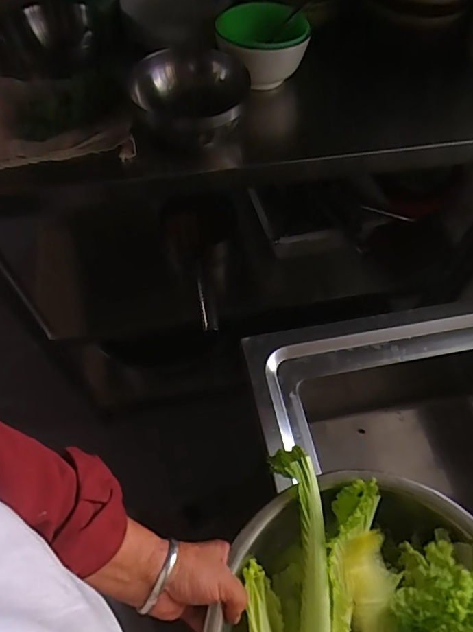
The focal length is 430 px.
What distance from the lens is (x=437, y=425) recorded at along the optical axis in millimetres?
959

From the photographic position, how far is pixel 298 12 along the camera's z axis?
2.211 ft

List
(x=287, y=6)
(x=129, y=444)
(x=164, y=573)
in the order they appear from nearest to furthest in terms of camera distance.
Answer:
(x=164, y=573) → (x=287, y=6) → (x=129, y=444)

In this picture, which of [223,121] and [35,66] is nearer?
[223,121]

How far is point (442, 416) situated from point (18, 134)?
3.178 ft

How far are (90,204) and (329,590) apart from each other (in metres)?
0.581

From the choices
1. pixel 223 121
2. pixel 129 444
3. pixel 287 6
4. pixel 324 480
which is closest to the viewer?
pixel 324 480

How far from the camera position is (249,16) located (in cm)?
67.1

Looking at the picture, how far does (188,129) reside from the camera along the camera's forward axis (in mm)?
556

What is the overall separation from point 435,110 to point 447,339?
1.480 ft

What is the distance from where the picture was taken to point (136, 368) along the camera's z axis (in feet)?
3.735

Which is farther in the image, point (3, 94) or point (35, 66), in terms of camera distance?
point (35, 66)

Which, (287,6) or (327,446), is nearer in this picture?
(287,6)

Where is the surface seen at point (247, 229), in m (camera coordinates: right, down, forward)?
(0.024, -0.188, 0.933)

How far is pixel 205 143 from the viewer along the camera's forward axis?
584 millimetres

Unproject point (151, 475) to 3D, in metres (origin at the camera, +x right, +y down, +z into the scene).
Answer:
(-0.265, 0.497, 1.358)

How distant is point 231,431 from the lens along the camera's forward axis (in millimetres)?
1380

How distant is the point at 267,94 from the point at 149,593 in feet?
2.261

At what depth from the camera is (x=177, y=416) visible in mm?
1328

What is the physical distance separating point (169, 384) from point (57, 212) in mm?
684

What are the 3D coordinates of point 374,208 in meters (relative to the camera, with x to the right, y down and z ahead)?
(0.287, -0.223, 0.898)

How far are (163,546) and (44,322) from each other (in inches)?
24.20

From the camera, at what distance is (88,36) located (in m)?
0.628
